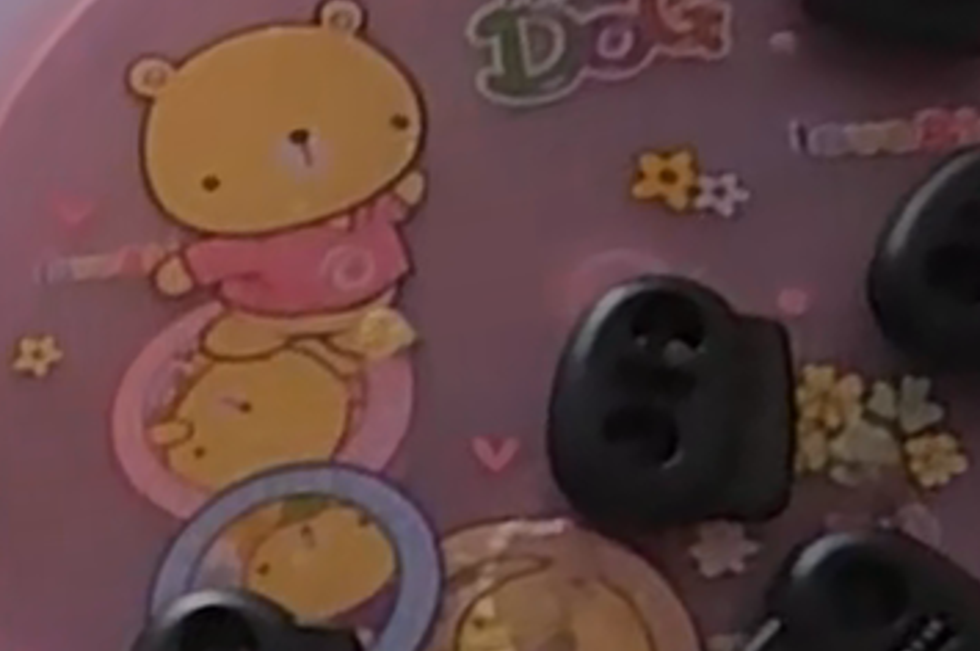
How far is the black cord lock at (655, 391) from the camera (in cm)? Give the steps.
Endpoints: (669, 276), (669, 532)
Real size ≈ 2.1 cm
Size in pixels = 532 − 276 = 256 px
Focal length ≈ 2110 px
Depth = focal length × real size ÷ size in pixels = 2110 × 2.1 ÷ 256 = 17.3 cm
